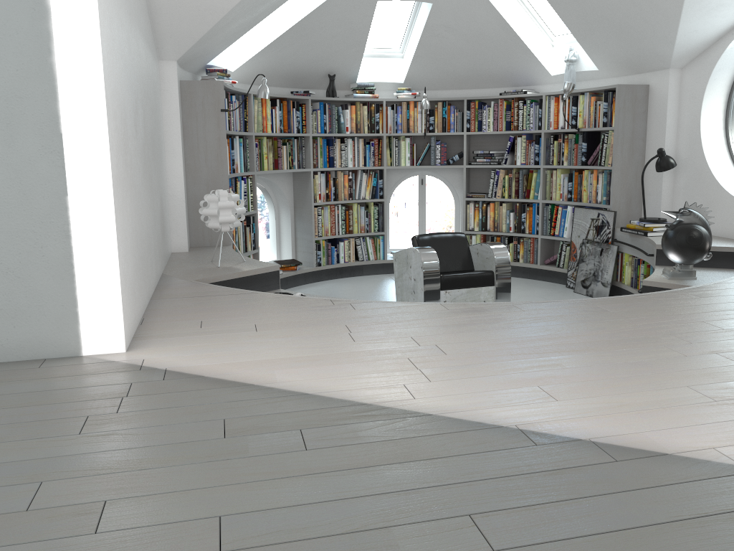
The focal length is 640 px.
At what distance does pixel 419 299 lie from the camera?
17.4ft

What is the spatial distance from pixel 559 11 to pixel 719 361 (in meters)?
4.50

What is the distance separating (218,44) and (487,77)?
330cm

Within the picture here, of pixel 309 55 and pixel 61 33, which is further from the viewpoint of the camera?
pixel 309 55

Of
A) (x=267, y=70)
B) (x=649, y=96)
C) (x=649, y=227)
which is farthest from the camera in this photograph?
(x=267, y=70)

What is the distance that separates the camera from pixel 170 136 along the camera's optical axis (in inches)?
194

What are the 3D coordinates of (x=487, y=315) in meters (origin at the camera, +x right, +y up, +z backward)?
(0.57, -0.28, -3.04)

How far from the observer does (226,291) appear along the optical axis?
363 centimetres

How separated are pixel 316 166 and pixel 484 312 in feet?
14.5

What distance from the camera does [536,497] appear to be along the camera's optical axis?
1.45m

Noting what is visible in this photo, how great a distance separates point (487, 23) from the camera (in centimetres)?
652

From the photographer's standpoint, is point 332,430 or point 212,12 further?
point 212,12

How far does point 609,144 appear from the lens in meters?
6.20

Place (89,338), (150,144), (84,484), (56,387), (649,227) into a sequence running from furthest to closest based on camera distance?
(649,227) > (150,144) > (89,338) > (56,387) > (84,484)

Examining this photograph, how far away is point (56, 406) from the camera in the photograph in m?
2.02

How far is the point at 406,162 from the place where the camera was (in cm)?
752

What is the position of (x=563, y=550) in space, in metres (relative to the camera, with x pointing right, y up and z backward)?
(0.39, -0.58, -1.26)

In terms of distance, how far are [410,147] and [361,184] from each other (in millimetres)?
732

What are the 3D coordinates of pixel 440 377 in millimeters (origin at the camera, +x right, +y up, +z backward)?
(257, -424, -2220)

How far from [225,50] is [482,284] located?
10.7 ft

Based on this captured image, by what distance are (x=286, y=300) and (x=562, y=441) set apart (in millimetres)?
1936

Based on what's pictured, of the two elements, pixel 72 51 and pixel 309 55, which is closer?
pixel 72 51

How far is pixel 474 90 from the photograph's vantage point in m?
7.56
